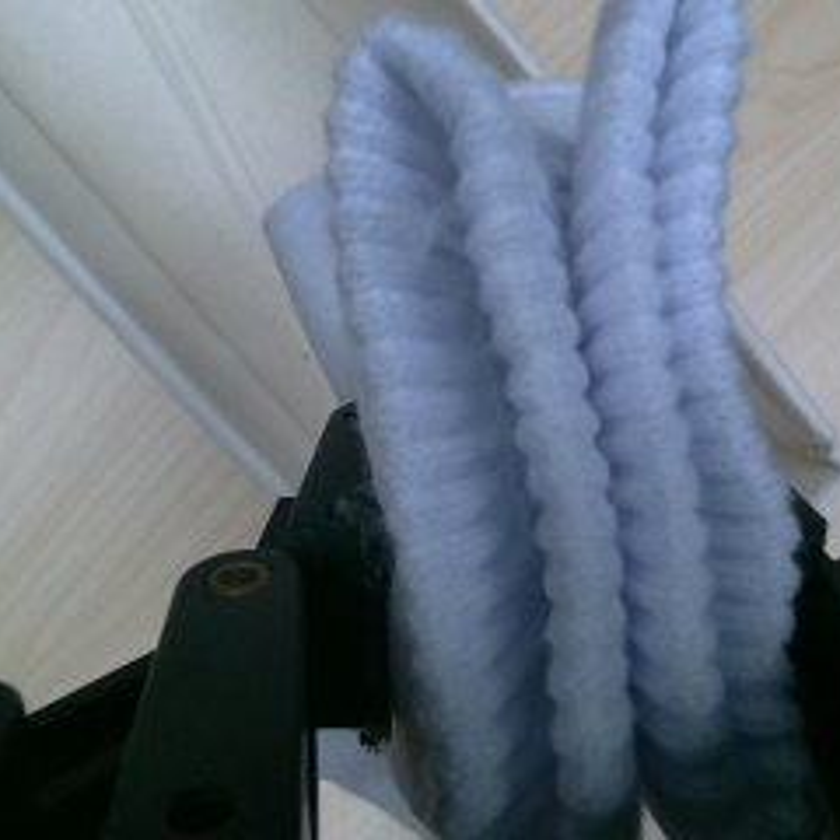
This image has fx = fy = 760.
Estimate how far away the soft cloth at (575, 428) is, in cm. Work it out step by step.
True span ≈ 3.6 cm
Opposite edges: (370, 449), (746, 412)
Apparent span = √((746 - 370)² + (449 - 412)²) = 378 px
Depth = focal length · true span / apparent span = 760 · 3.6 / 378 = 7.2 cm
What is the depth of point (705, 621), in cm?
7.2
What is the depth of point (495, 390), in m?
0.077
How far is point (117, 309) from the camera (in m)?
0.162
